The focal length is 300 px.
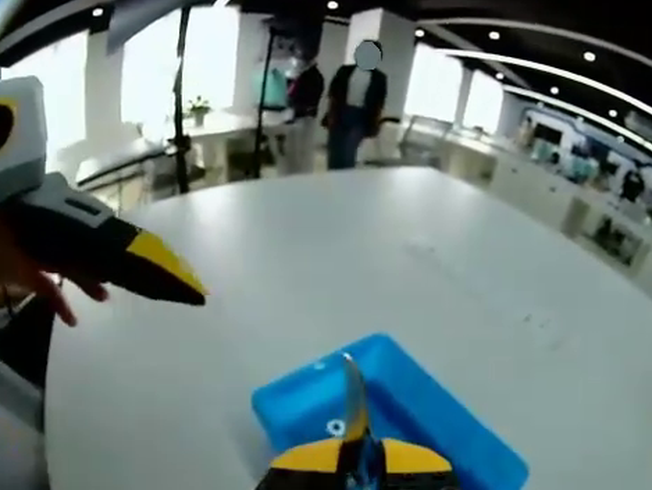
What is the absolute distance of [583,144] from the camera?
3105mm

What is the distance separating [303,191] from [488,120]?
5230mm

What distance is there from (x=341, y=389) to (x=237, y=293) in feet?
0.619

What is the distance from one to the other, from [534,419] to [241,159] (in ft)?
8.242

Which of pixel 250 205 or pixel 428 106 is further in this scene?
pixel 428 106

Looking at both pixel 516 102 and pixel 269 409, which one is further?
pixel 516 102

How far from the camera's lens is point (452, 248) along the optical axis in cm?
50.3

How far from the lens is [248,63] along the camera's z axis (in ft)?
9.987

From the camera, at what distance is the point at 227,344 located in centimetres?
28.2

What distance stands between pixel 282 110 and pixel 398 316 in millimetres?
1832

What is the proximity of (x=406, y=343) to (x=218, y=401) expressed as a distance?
0.666ft

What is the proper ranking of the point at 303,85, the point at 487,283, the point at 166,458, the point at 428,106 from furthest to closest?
the point at 428,106
the point at 303,85
the point at 487,283
the point at 166,458

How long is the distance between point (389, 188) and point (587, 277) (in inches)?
21.83

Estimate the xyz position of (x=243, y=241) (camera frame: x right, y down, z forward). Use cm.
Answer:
(-13.5, -0.8, 47.2)

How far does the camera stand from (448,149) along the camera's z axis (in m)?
2.630

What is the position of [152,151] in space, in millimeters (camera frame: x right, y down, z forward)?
(-503, -287, 716)

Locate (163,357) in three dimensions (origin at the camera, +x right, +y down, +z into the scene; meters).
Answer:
(-0.174, 0.108, 0.258)

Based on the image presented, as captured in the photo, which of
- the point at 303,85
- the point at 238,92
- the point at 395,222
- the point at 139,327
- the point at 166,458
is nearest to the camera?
the point at 166,458

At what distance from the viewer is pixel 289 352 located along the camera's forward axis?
280 mm

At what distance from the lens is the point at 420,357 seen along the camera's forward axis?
282 mm

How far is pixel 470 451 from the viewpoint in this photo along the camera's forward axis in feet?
0.522

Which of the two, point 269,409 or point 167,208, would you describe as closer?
point 269,409

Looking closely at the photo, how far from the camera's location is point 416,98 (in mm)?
3927
